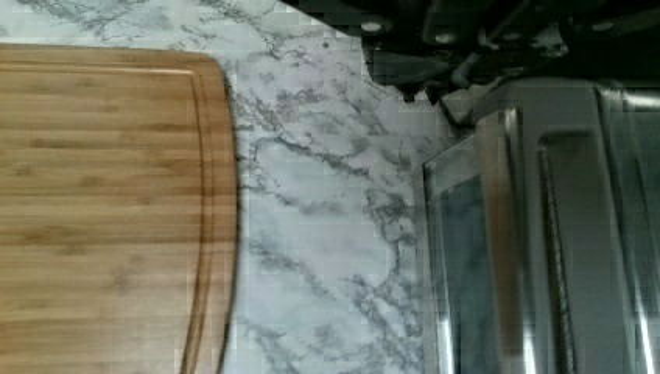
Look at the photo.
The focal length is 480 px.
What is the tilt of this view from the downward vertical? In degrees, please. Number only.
17
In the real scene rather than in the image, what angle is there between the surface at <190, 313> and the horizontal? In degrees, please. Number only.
1
